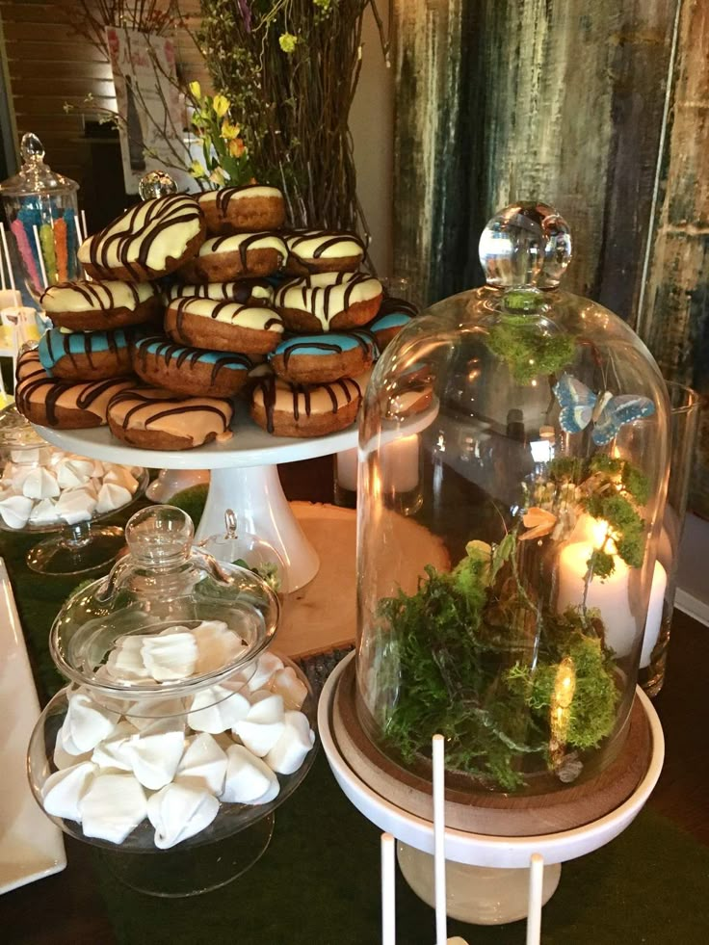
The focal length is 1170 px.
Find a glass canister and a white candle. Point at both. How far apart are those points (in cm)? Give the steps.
Glass canister: at (511, 525), depth ≈ 71.0 cm
White candle: at (599, 594), depth ≈ 70.5 cm
Offset in the image plane ≈ 6.7 cm
Depth offset = 71.0 - 70.5 = 0.5 cm
Total distance = sqrt(offset in the image plane^2 + depth offset^2) = sqrt(6.7^2 + 0.5^2) = 6.7 cm
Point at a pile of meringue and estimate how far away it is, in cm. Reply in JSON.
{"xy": [177, 743], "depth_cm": 64.6}
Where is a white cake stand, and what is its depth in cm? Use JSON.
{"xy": [483, 850], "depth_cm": 57.5}
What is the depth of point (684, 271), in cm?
95.3
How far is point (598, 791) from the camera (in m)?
0.602
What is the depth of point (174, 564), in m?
0.692
